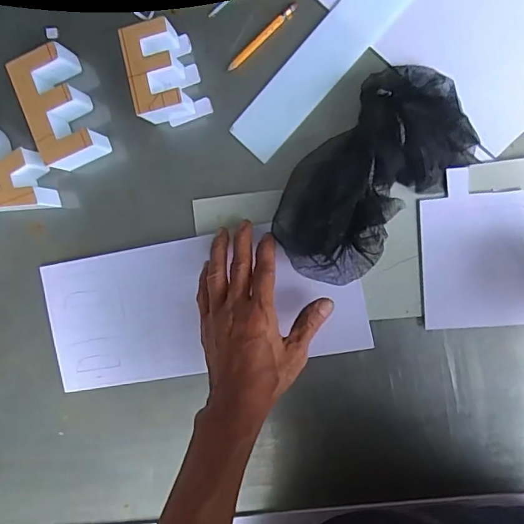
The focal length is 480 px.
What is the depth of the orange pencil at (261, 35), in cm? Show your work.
Edge pixels: (227, 70), (297, 4)
Real size parallel to the image plane ≈ 9.5 cm
Size in pixels = √((297 − 227)² + (70 − 4)²) = 96 px
Depth = focal length × real size ÷ size in pixels = 480 × 9.5 ÷ 96 = 47.5 cm
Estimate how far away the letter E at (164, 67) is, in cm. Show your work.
Edge pixels: (143, 21), (178, 126)
Real size parallel to the image plane ≈ 10.9 cm
Size in pixels = √((178 − 143)² + (126 − 21)²) = 111 px
Depth = focal length × real size ÷ size in pixels = 480 × 10.9 ÷ 111 = 47.1 cm
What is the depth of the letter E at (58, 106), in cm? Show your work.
Edge pixels: (36, 48), (82, 166)
Real size parallel to the image plane ≈ 13.0 cm
Size in pixels = √((82 − 36)² + (166 − 48)²) = 127 px
Depth = focal length × real size ÷ size in pixels = 480 × 13.0 ÷ 127 = 49.1 cm
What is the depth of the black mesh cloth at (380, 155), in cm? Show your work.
Edge pixels: (285, 253), (455, 85)
Real size parallel to the image plane ≈ 22.2 cm
Size in pixels = √((455 − 285)² + (253 − 85)²) = 239 px
Depth = focal length × real size ÷ size in pixels = 480 × 22.2 ÷ 239 = 44.6 cm
